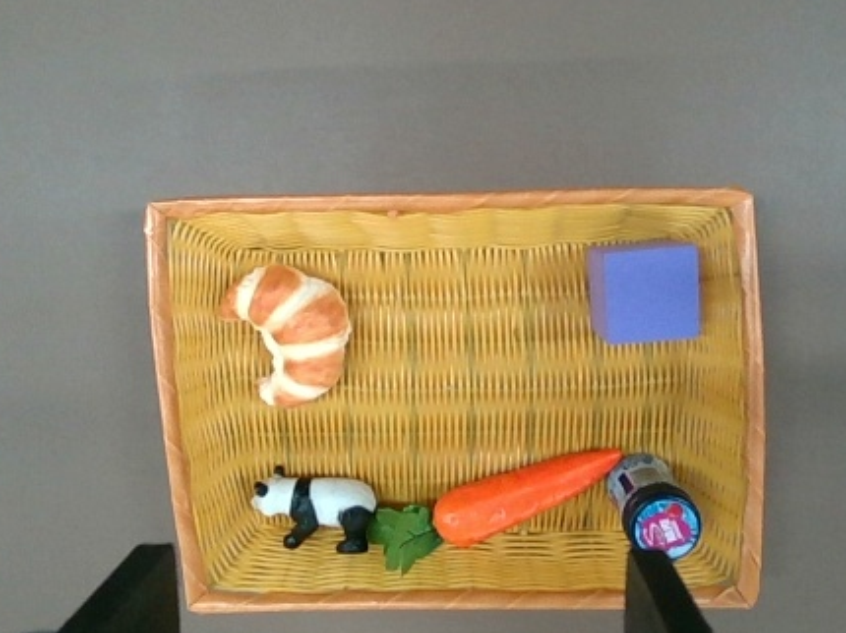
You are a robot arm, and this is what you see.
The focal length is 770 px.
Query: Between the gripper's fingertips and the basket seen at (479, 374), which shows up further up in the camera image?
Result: the basket seen at (479, 374)
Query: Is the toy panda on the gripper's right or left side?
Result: left
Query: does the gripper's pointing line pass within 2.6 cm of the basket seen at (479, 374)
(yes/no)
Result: no
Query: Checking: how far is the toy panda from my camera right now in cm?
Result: 54.7
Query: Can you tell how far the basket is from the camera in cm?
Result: 56.3
